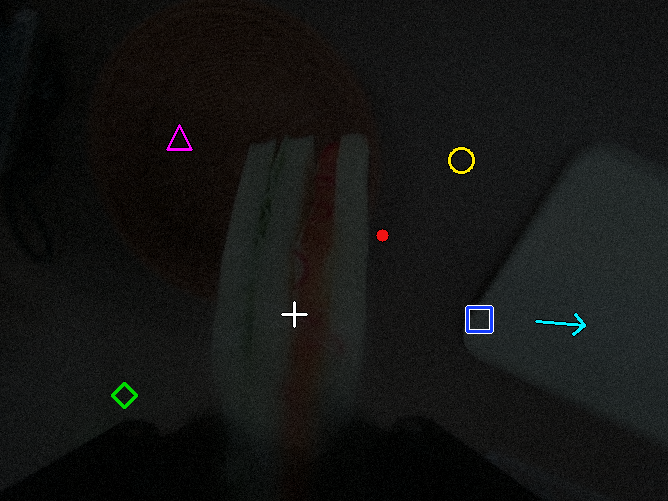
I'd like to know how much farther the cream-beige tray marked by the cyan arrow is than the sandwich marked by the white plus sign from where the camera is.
About 35.2cm.
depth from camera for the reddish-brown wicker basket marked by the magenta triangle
About 43.5cm.
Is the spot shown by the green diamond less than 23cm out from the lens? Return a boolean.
False
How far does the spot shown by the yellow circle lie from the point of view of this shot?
About 42.5cm.
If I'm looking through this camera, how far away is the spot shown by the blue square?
About 48.0cm.
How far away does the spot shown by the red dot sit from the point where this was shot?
About 46.2cm.
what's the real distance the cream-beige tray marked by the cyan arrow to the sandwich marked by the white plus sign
About 46.7cm.
